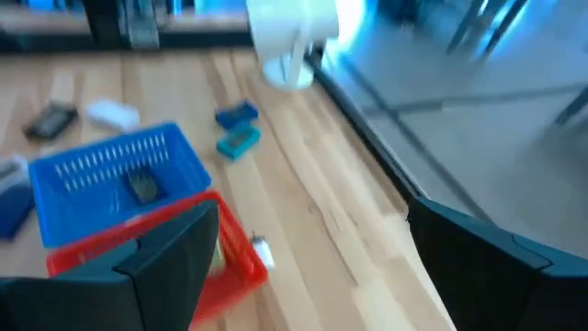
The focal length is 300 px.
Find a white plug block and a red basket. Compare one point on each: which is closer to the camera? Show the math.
White plug block: pixel (108, 113), depth: about 43.3 cm
Red basket: pixel (64, 260), depth: about 25.7 cm
Depths: 25.7 < 43.3
Closer to the camera: red basket
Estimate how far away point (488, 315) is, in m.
0.072
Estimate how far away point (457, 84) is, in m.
2.576
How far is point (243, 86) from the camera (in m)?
0.560
